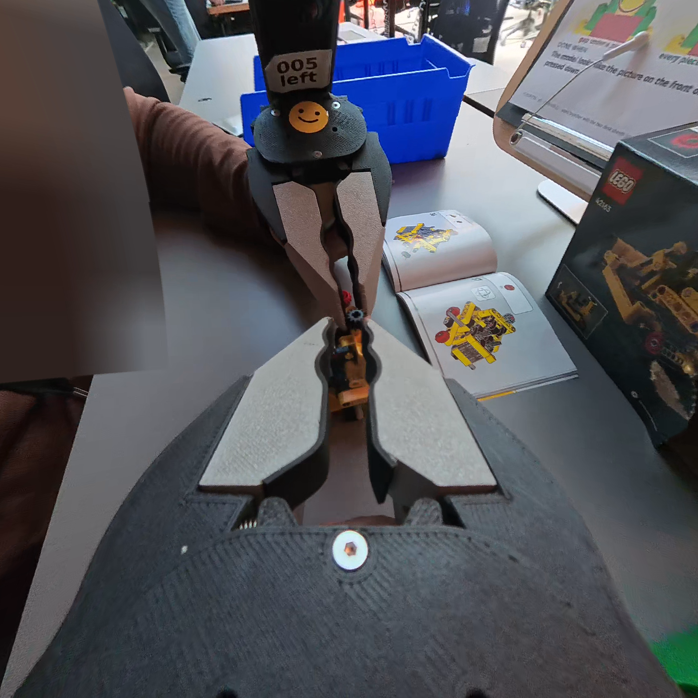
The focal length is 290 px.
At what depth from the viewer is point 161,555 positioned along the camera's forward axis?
0.052m

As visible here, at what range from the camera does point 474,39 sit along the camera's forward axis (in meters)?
1.224

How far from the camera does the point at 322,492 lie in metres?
0.180

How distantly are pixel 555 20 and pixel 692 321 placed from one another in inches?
12.69

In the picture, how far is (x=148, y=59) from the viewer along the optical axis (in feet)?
4.618

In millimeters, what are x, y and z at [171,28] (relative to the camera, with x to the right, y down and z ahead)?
(-1228, -2219, 2026)

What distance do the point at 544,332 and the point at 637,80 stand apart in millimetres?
205

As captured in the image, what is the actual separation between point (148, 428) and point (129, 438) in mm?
13

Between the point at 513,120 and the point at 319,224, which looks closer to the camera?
the point at 319,224

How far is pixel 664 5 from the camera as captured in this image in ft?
0.699

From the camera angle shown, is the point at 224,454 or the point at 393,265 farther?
the point at 393,265

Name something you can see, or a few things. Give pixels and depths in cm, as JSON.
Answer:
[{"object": "model", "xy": [349, 362], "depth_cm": 17.4}]

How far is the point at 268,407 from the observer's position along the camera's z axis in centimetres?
8.3

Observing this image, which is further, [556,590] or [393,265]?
[393,265]

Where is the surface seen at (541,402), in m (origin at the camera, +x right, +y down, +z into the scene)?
(0.134, 0.037, 0.203)

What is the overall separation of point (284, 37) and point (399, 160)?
1.041ft

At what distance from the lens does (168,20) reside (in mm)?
2003

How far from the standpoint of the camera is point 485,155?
1.419 feet
